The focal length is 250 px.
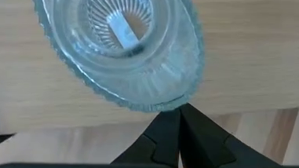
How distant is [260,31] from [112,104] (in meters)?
0.098

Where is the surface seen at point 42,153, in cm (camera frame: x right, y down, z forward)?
(-8.1, 5.3, 19.8)

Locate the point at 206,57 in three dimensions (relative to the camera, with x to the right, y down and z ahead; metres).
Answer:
(0.033, -0.016, 0.149)

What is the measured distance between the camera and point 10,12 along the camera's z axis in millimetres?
142

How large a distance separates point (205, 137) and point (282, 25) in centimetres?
11.0

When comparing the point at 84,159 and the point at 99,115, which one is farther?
the point at 84,159

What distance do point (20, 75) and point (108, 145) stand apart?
0.084 m

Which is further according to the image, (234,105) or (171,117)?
(234,105)

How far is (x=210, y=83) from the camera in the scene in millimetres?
150

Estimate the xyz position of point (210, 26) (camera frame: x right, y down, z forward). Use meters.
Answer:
(0.036, -0.034, 0.146)

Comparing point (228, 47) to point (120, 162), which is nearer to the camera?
point (120, 162)

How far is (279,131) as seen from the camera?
200mm

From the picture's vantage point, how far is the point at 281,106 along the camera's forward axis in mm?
154

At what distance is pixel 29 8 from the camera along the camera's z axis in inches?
5.57

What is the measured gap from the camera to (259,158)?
0.201 ft

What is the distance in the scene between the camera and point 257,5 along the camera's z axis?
146 mm

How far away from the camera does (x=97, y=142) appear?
198 mm

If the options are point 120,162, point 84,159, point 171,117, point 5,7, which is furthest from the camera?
point 84,159

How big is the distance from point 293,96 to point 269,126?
2.11 inches

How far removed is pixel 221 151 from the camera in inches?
2.57

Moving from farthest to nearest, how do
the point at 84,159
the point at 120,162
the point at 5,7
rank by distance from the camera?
1. the point at 84,159
2. the point at 5,7
3. the point at 120,162

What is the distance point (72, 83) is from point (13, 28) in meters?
0.045

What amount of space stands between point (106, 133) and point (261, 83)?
0.383 feet
